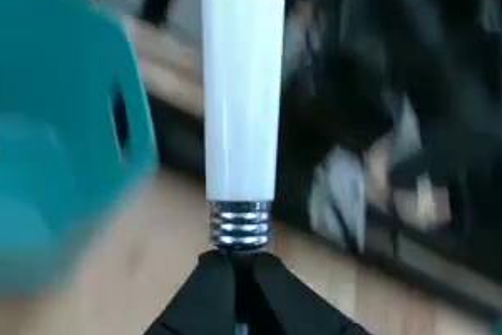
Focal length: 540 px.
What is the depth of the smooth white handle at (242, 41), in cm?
9.0
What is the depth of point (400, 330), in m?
0.438
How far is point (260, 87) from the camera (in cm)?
9.3
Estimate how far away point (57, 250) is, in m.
0.281
